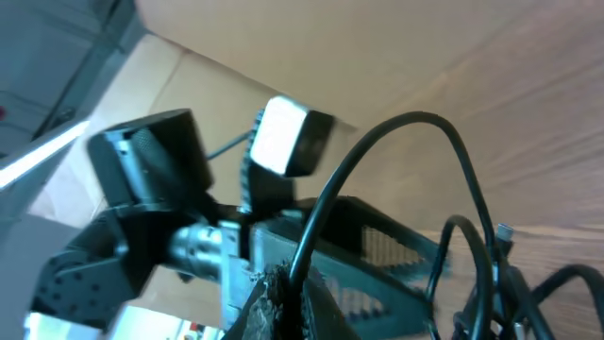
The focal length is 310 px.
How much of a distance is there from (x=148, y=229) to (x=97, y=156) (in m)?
0.064

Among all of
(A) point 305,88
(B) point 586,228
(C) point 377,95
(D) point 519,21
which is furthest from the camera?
(A) point 305,88

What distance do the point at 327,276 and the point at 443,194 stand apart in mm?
491

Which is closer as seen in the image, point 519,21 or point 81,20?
point 519,21

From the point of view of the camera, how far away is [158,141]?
0.623 feet

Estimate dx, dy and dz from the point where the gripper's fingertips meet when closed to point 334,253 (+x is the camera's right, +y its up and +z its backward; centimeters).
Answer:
(1.6, -0.3, -4.1)

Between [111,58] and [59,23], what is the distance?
1.480ft

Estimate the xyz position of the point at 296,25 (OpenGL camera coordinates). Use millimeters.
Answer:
(-6, 334, -710)

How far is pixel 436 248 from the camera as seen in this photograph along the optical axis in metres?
0.186

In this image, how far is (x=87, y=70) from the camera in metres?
2.686

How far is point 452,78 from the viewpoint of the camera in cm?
65.8

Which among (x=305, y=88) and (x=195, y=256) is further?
(x=305, y=88)

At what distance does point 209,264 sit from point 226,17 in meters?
0.726

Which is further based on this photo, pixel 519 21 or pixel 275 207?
pixel 519 21

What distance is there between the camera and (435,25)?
0.594 m

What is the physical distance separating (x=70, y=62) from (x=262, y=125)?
3257 mm

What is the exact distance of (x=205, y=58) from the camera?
1000 mm

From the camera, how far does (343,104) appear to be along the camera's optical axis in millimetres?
963

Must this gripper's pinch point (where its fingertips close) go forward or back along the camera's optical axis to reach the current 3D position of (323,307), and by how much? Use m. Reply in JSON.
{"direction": "back", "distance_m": 0.029}

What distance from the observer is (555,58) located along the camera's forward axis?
1.431ft

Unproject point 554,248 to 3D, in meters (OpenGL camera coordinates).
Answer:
(0.292, -0.092, -0.347)

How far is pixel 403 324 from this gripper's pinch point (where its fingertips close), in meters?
0.057

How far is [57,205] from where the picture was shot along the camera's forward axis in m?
0.801

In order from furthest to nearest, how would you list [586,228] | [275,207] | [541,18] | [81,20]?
[81,20], [541,18], [586,228], [275,207]

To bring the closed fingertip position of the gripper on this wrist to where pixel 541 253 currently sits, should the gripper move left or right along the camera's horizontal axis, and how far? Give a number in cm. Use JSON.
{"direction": "right", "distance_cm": 28.7}

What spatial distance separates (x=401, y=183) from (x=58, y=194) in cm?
87.9

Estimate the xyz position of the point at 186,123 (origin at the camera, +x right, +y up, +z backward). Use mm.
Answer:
(-76, 30, -206)
